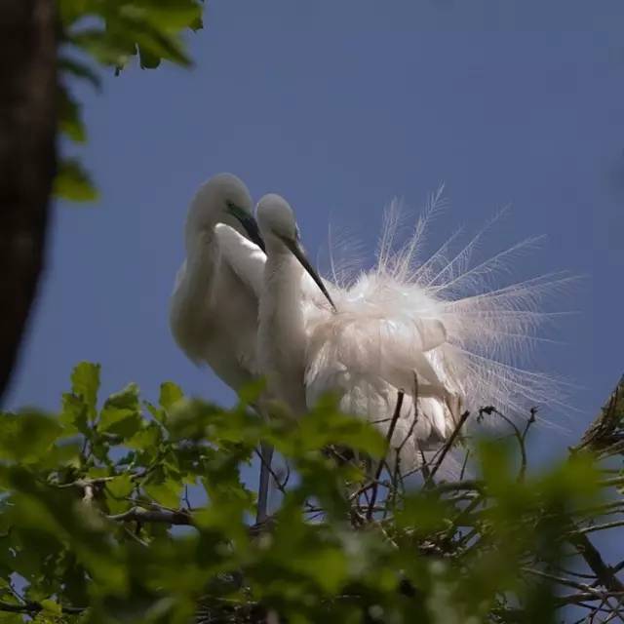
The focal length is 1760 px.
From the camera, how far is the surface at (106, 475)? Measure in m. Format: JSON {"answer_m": 2.23}
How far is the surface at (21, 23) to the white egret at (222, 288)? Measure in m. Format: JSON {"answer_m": 2.20}
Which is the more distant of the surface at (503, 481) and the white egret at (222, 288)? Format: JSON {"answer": "white egret at (222, 288)"}
